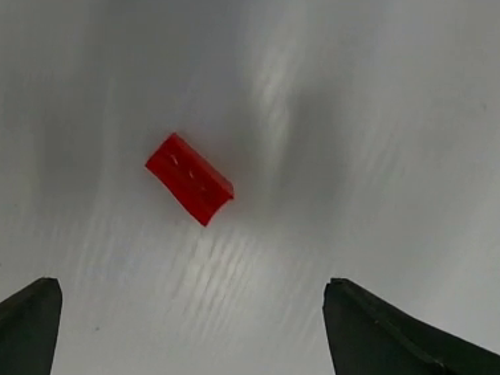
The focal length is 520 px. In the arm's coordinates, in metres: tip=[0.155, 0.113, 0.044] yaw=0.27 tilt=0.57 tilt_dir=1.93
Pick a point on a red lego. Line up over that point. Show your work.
Red lego: pixel (196, 184)
Spot straight below the gripper: (199, 230)
Gap right in the picture ~ -0.001 m
Gap up in the picture ~ 0.020 m
Picture right, in the arm's axes = (cos(yaw), sin(yaw)) = (cos(0.27), sin(0.27)) = (0.964, 0.267)
Picture up, in the arm's axes = (-sin(yaw), cos(yaw)) = (-0.267, 0.964)
Move = gap right * picture right + gap up * picture up = -0.001 * (0.964, 0.267) + 0.020 * (-0.267, 0.964) = (-0.006, 0.019) m
Goal = tip + move = (0.155, 0.113) + (-0.006, 0.019) = (0.149, 0.132) m
Length of the move = sqrt((-0.006)**2 + 0.019**2) = 0.01992 m
Lined up to begin with (within 0.02 m)? 0.01992 < 0.02, so yes
